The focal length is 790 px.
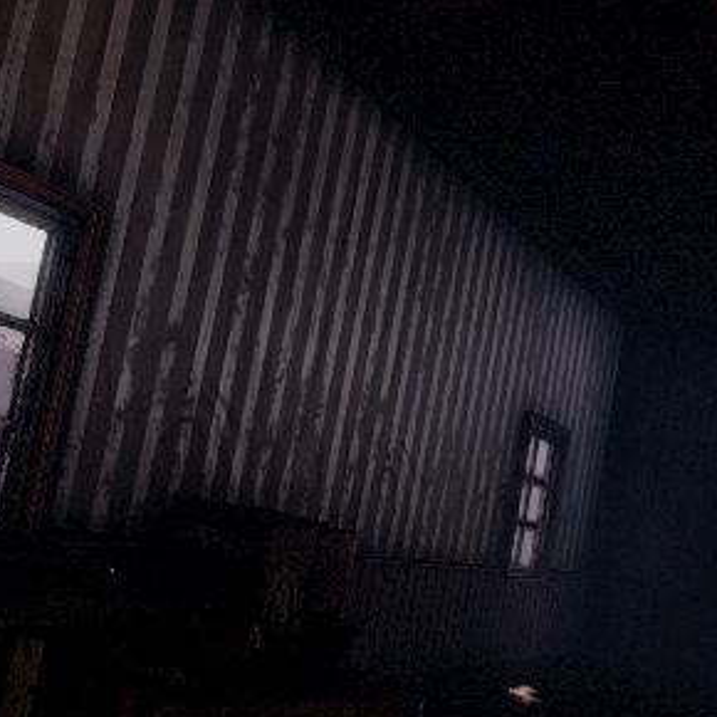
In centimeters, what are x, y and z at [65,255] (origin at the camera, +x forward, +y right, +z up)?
(332, -127, 44)

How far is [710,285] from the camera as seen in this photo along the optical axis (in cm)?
843

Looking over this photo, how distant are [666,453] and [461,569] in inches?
143

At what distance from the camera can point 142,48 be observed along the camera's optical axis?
365 centimetres

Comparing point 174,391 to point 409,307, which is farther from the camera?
point 409,307

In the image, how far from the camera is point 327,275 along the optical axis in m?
4.91

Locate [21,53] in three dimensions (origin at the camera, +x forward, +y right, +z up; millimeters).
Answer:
(3138, -1372, 1230)

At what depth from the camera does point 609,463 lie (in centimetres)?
940

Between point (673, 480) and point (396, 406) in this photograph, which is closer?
point (396, 406)

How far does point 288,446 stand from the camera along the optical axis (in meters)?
4.68

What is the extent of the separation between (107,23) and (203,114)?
0.66 meters

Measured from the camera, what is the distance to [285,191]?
4.54 metres

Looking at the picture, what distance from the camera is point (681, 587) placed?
8.69 m

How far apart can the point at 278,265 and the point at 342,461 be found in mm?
1397

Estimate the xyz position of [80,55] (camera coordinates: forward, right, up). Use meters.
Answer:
(3.37, -1.21, 1.30)

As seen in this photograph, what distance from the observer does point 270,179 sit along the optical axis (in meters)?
4.43

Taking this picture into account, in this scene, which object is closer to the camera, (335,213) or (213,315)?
(213,315)

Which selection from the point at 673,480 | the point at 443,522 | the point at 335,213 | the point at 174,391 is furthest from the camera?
the point at 673,480

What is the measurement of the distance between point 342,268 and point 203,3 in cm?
173

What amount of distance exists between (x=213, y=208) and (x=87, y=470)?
1497 mm

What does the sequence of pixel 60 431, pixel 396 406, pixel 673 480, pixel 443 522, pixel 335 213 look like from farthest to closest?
1. pixel 673 480
2. pixel 443 522
3. pixel 396 406
4. pixel 335 213
5. pixel 60 431

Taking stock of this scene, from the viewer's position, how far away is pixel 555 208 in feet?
23.2

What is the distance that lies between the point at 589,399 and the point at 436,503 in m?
3.34
